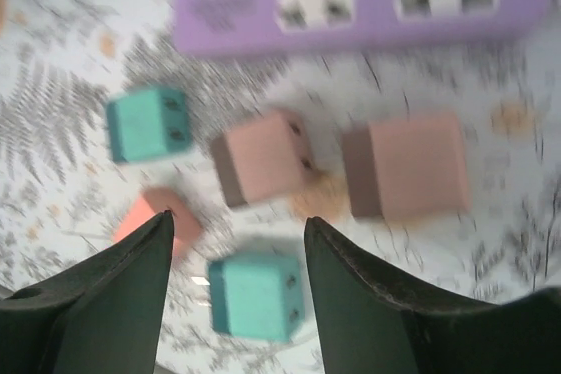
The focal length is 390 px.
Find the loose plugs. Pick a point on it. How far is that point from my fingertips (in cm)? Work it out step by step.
Where the fingertips would meet: pixel (238, 225), depth: about 14.9 cm
Loose plugs: pixel (256, 297), depth: about 19.7 cm
Forward = object depth - fingertip depth = 19.7 - 14.9 = 4.8 cm
Right of the fingertips: about 0.8 cm
Down from the fingertips: about 4.2 cm
Straight-line distance = sqrt(forward^2 + right^2 + down^2) = sqrt(4.8^2 + 0.8^2 + 4.2^2) = 6.4 cm
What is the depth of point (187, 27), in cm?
19.9
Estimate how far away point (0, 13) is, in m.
0.337
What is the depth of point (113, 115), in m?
0.236
